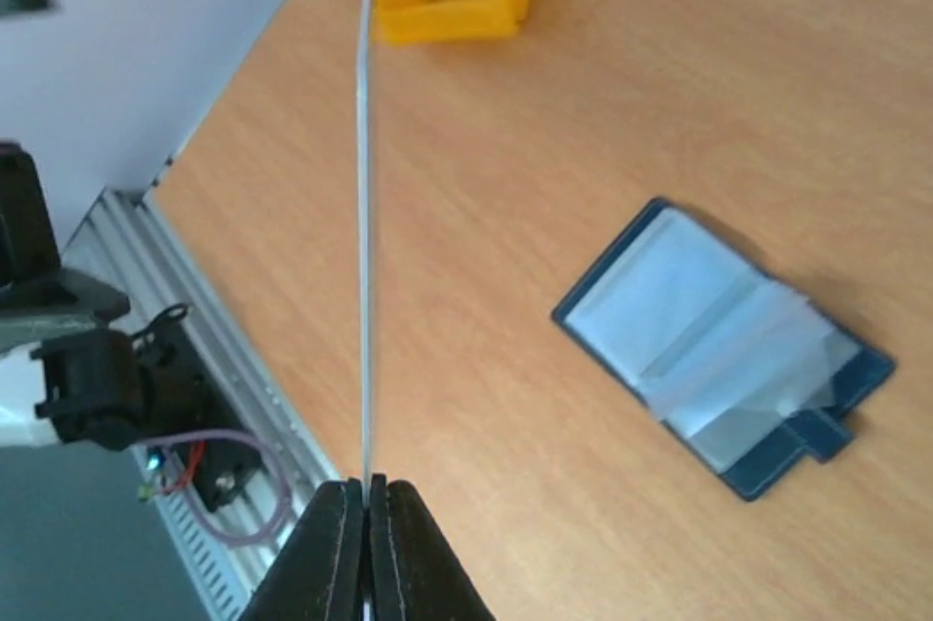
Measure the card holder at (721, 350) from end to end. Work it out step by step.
True span ≈ 16.6 cm
Endpoints: (614, 244), (839, 449)
Span in pixels = √((839 − 614)² + (449 − 244)²) = 304 px
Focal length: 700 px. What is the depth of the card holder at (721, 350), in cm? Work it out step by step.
Distance = focal length × true span ÷ span in pixels = 700 × 16.6 ÷ 304 = 38.2 cm
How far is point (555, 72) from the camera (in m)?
0.511
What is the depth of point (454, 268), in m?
0.523
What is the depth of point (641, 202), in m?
0.451
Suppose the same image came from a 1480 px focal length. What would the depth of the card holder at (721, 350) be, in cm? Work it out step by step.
Distance = focal length × true span ÷ span in pixels = 1480 × 16.6 ÷ 304 = 80.8 cm
